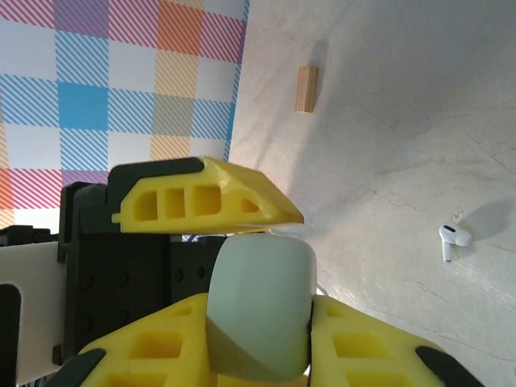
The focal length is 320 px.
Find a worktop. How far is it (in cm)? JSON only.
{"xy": [387, 121], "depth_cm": 31.8}
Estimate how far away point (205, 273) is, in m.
0.16
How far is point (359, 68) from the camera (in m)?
0.35
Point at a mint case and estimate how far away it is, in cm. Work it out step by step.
Location: (262, 306)
Endpoints: (207, 301), (309, 312)
Apparent size = sqrt((309 - 207)^2 + (312 - 301)^2) = 103 px
True size: about 2.5 cm
Distance from the camera = focal length * true size / apparent size = 320 * 2.5 / 103 = 7.8 cm
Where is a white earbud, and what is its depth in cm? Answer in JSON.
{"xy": [451, 239], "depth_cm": 24.8}
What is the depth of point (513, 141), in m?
0.22
